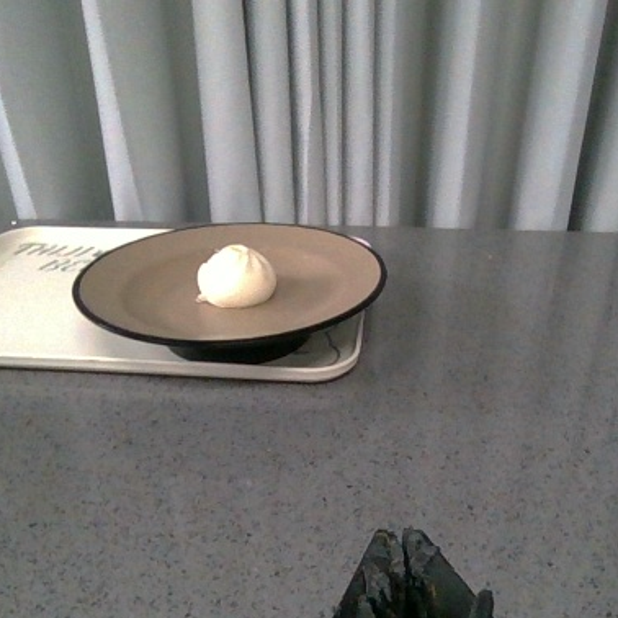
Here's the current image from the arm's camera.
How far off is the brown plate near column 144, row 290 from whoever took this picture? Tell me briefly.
Depth: 49.7cm.
